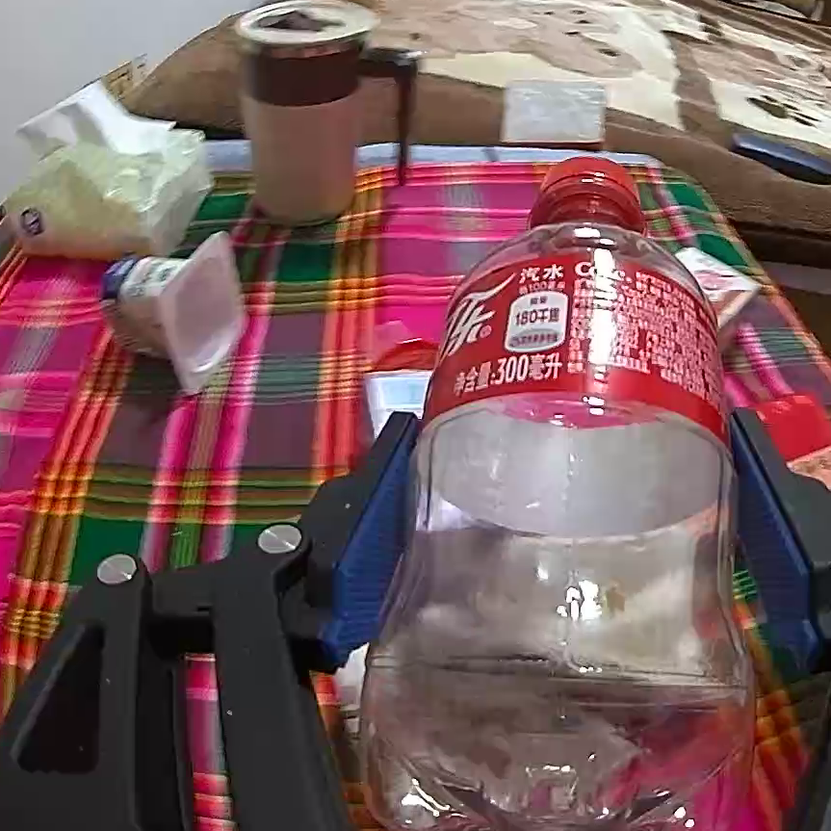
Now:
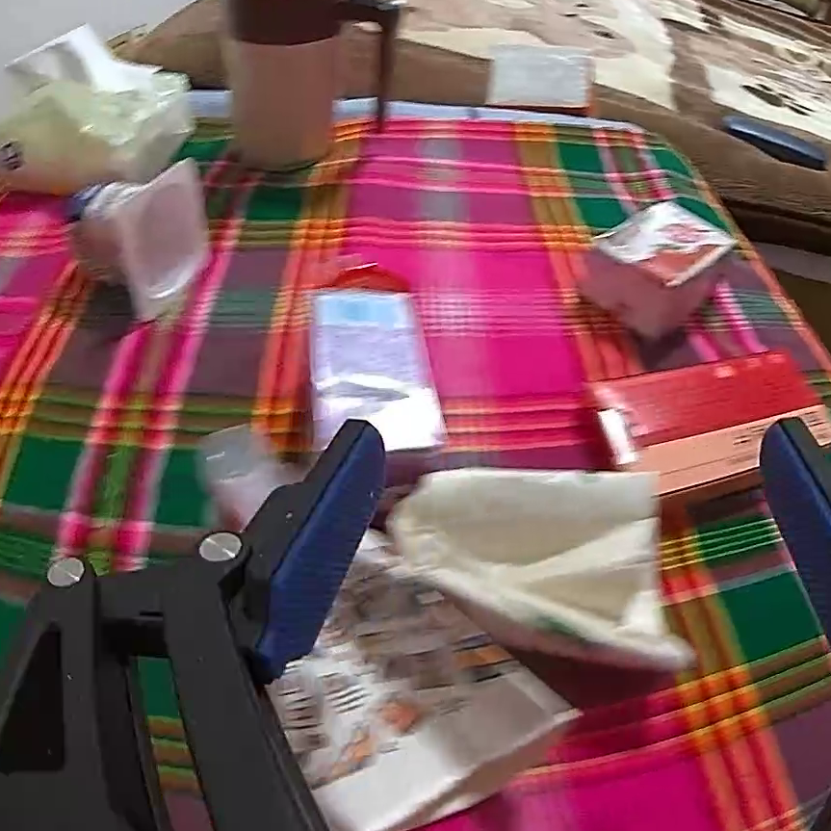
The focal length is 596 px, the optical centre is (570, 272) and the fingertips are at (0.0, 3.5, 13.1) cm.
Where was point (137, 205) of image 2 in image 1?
[177, 284]
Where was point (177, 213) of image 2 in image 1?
[214, 285]
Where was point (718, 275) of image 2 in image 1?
[743, 318]
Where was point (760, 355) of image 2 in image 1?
[787, 397]
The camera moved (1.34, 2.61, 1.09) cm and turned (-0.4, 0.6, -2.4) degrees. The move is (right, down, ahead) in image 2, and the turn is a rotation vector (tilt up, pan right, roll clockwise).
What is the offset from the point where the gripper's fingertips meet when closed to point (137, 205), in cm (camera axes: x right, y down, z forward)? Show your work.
Match in image 1: (177, 284)
Lens distortion: too large to triangulate
Depth ≈ 20.9 cm
Right of the camera ≈ -19.0 cm
Down from the camera ≈ -3.0 cm
From the fingertips = (right, down, depth) - fingertips = (-19.0, -3.0, 20.9) - (0.0, 3.5, 13.1) = (-19.0, -6.5, 7.8) cm
Would the fingertips close on that exact spot? no
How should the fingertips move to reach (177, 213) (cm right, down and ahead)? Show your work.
Match in image 1: (214, 285)
Lens distortion: too large to triangulate
Depth ≈ 24.0 cm
Right of the camera ≈ -18.9 cm
Down from the camera ≈ -2.9 cm
From the fingertips = (right, down, depth) - fingertips = (-18.9, -2.9, 24.0) - (0.0, 3.5, 13.1) = (-18.9, -6.4, 10.9) cm
Would the fingertips close on that exact spot? no
